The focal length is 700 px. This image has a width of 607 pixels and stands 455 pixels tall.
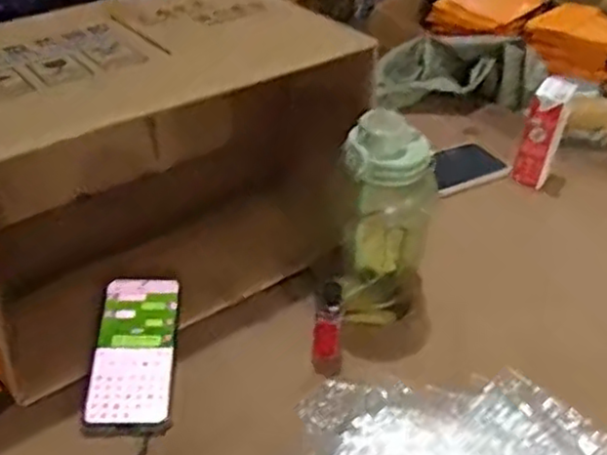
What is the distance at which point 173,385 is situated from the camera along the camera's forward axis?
641mm

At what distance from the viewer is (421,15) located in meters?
2.434

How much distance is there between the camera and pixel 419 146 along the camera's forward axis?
2.057 feet

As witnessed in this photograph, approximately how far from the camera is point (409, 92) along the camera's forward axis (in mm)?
1085

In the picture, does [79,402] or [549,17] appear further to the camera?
[549,17]

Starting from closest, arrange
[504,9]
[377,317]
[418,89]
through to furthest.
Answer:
[377,317] → [418,89] → [504,9]

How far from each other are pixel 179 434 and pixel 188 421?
0.015 m

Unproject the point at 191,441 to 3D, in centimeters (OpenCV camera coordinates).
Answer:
(-9.7, 18.6, 60.6)

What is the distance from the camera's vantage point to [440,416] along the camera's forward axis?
60.7cm

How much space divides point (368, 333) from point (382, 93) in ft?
1.627

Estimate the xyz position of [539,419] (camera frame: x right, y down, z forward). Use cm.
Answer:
(20.5, 16.7, 61.7)

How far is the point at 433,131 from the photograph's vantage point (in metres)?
1.026

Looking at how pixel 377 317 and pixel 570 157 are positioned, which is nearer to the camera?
pixel 377 317

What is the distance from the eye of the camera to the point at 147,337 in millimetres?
660

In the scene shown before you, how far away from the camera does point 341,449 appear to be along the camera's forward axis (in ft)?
1.903

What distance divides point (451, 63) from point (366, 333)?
0.606m

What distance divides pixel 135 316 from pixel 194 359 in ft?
0.234

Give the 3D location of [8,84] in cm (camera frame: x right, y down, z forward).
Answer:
(-25.4, -12.3, 58.8)

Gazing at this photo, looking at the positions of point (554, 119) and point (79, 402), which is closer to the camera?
point (79, 402)

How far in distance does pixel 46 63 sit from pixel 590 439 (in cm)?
57.1

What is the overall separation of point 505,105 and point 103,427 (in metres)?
0.839

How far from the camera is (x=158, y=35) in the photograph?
2.380 feet

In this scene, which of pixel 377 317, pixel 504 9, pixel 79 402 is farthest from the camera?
pixel 504 9
